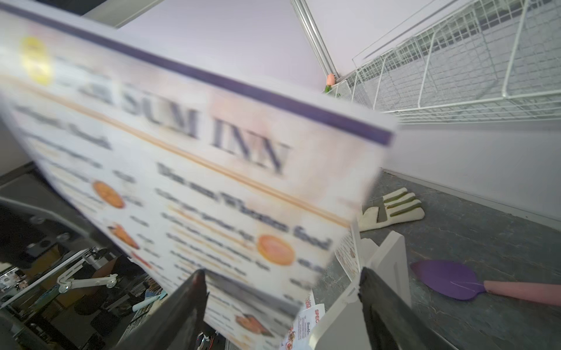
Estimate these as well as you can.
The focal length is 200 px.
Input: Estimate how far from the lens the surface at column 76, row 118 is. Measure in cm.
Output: It's roughly 7 centimetres from the lens.
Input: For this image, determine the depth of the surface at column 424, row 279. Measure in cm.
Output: The surface at column 424, row 279 sits about 38 centimetres away.
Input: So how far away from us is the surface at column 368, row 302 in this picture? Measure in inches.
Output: Around 3 inches.
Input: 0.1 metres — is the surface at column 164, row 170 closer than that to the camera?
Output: Yes.
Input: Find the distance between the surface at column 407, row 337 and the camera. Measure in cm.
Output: I'd estimate 6 centimetres.
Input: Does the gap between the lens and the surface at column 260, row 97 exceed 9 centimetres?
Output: No.
